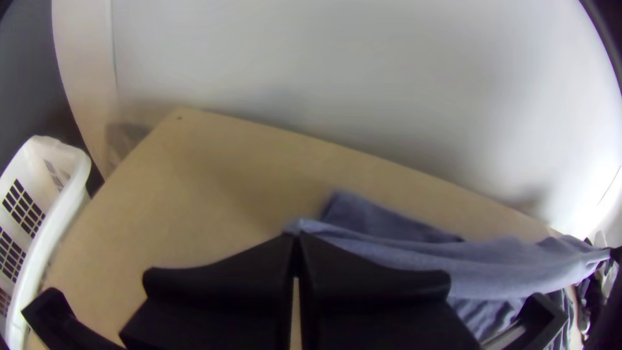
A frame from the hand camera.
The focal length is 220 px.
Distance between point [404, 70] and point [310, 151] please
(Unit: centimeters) approx. 21 centimeters
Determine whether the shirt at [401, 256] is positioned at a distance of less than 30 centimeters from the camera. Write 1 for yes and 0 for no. 1
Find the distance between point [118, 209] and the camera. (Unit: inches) approx. 7 inches
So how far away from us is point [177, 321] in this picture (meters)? approx. 0.03 meters
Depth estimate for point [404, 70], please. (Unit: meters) approx. 0.29 meters
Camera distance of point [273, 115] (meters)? approx. 0.42 meters
